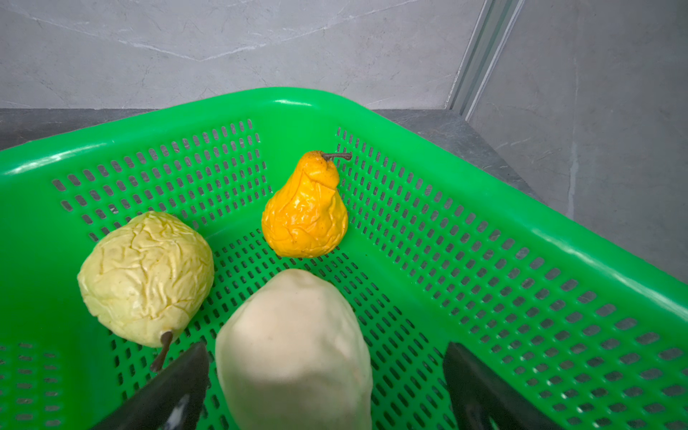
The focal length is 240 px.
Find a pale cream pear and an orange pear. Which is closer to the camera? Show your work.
Pale cream pear: at (294, 342), depth ≈ 9.8 cm
Orange pear: at (305, 219), depth ≈ 17.0 cm
Compare the depths: 9.8 < 17.0
Closer to the camera: pale cream pear
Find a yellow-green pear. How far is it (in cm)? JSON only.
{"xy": [147, 277], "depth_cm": 12.5}
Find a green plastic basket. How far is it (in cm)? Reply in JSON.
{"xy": [484, 261], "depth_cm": 14.1}
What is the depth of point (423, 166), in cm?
14.9
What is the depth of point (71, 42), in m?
0.322
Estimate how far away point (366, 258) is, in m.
0.204
